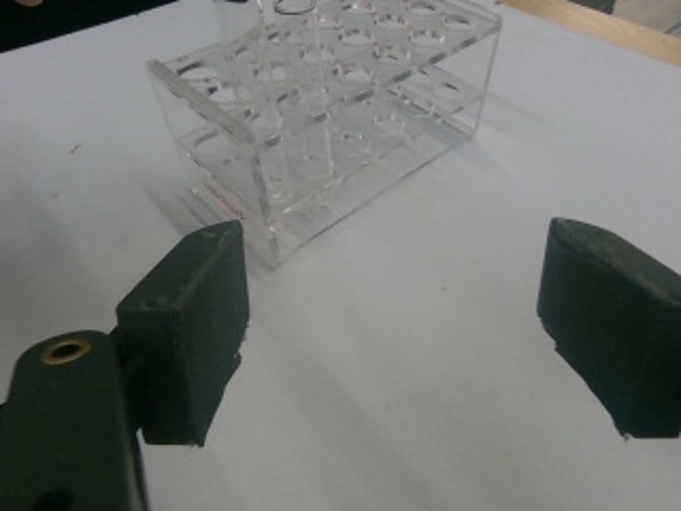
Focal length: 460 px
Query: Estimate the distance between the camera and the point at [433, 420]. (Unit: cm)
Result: 17.2
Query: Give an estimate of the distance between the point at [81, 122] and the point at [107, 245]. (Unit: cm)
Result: 11.7
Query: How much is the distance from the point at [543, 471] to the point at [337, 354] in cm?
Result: 8.7
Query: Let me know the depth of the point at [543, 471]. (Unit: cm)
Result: 15.9
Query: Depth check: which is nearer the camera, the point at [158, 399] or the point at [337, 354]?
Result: point at [158, 399]
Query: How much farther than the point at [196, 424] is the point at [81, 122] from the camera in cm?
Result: 22.6
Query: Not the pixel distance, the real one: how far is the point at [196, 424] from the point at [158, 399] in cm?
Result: 0.7
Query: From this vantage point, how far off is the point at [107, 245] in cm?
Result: 23.3
